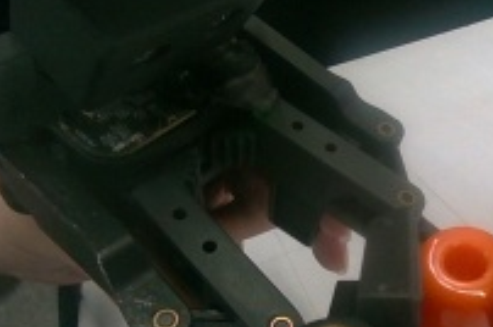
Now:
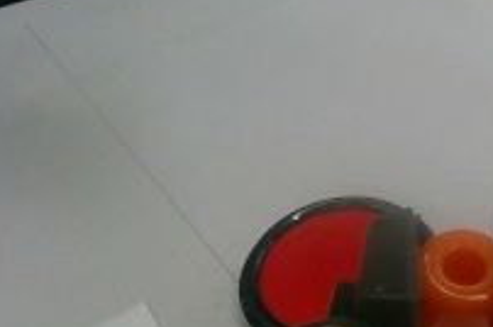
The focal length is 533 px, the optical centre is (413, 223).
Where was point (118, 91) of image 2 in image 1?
[417, 150]
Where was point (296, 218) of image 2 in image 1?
out of view
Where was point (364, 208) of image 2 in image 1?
out of view
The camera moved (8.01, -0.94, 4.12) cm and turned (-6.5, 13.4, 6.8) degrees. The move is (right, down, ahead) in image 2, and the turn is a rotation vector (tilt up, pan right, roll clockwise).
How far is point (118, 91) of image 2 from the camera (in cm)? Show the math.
In image 1: (417, 150)
Lens distortion: small
Without the rotation = (417, 150) rotated by (6.5, -13.4, -6.8) degrees = (276, 92)
Shift in x = 276 − 118 = 158 px
Pixels from centre = 276 − 413 = -137 px
Depth = (focal length × move right − pixels from centre × move ahead) ÷ shift = (533 × 8.01 − (-137) × 4.12) ÷ 158 = (4269.33 − (-564.44)) ÷ 158 = 4833.77 ÷ 158 = 30.6 cm
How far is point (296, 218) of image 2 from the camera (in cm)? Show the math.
In image 1: out of view, so can't triangulate
Depth by eye ≈ 19.7 cm
